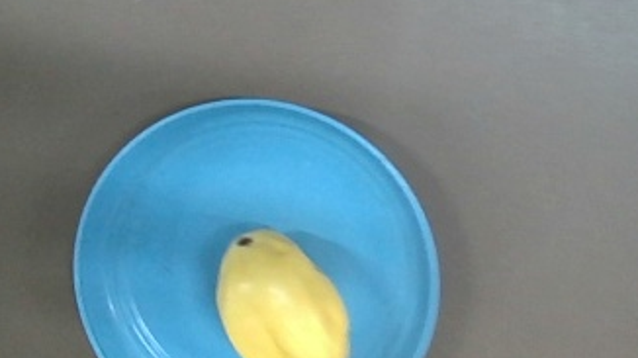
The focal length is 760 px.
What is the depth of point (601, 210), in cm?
40.4
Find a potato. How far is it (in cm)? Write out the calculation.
Position in the image: (284, 313)
Edge pixels: (242, 356), (323, 275)
Span in pixels = √((323 − 242)² + (356 − 275)²) = 115 px
Actual span ≈ 5.7 cm
Depth = focal length × actual span ÷ span in pixels = 760 × 5.7 ÷ 115 = 37.7 cm
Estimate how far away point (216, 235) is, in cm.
42.2
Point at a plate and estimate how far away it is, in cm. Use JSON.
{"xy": [149, 265], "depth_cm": 42.7}
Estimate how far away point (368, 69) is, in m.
0.403
